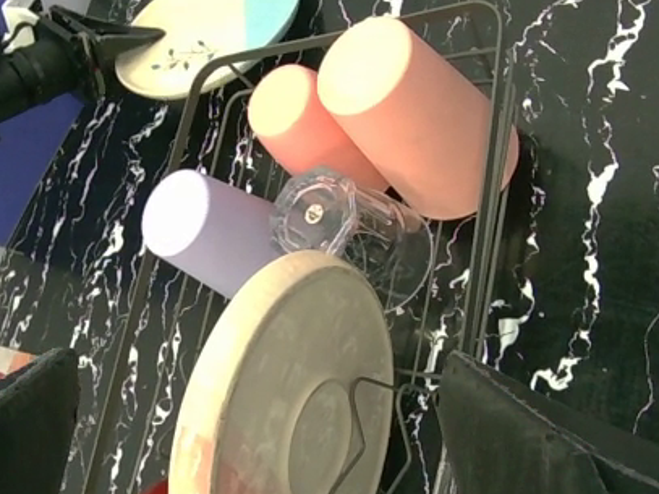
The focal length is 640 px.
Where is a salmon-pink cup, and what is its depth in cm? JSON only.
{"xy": [416, 117], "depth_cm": 34.8}
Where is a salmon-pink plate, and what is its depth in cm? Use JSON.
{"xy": [269, 438], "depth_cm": 30.1}
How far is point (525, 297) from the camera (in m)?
0.410
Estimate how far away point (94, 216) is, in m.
0.740
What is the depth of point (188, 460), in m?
0.265
